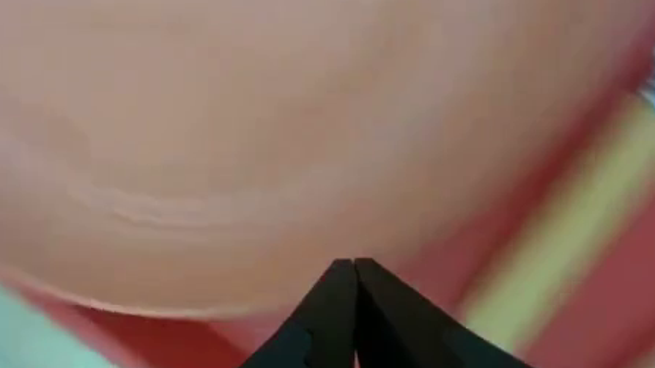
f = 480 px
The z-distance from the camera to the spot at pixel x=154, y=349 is 16.4 cm.
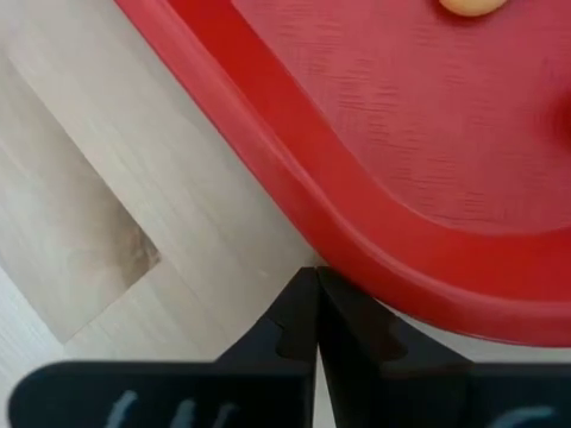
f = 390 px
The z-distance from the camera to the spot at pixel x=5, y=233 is 11.7 cm.
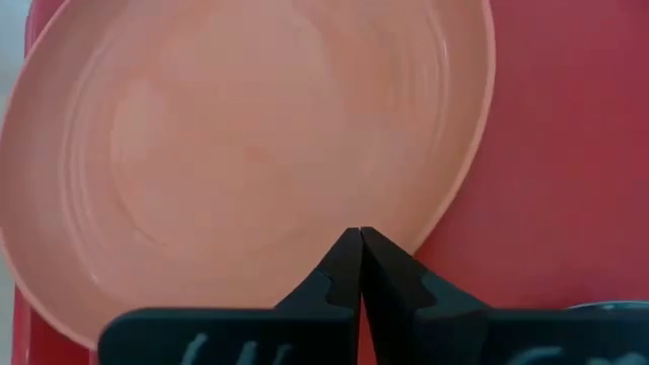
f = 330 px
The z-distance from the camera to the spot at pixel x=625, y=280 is 12.2 cm.
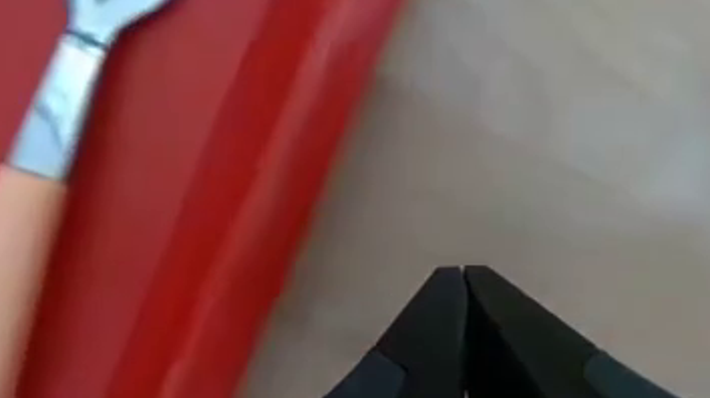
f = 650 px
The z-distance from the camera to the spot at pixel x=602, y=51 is 10.7 cm.
